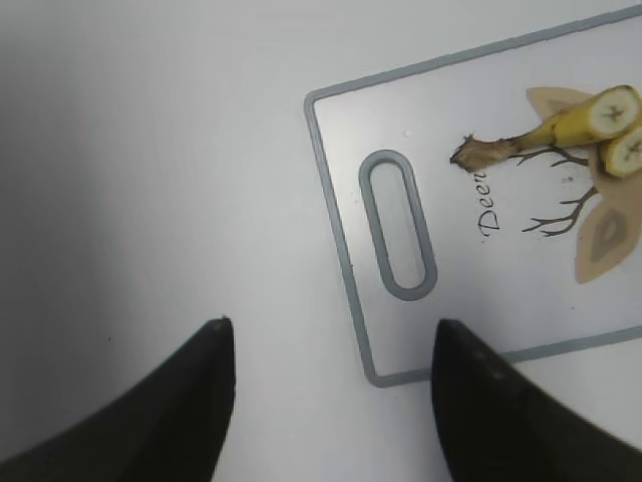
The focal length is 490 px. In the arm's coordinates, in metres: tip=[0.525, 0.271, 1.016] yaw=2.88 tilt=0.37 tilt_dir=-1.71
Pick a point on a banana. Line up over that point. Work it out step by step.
Banana: pixel (598, 119)
Spot straight below the gripper: (343, 273)
Offset right in the picture ≈ 0.161 m
Offset up in the picture ≈ 0.104 m
Picture right, in the arm's axes = (cos(yaw), sin(yaw)) = (cos(2.88), sin(2.88)) = (-0.966, 0.259)
Picture up, in the arm's axes = (-sin(yaw), cos(yaw)) = (-0.259, -0.966)
Move = offset right × picture right + offset up × picture up = 0.161 × (-0.966, 0.259) + 0.104 × (-0.259, -0.966) = (-0.182, -0.059) m
New position = tip + move = (0.525, 0.271) + (-0.182, -0.059) = (0.343, 0.212) m
Length of the move = √((-0.182)² + (-0.059)²) = 0.191 m
Lined up before moving (within 0.02 m)? 0.191 ≥ 0.02, so no
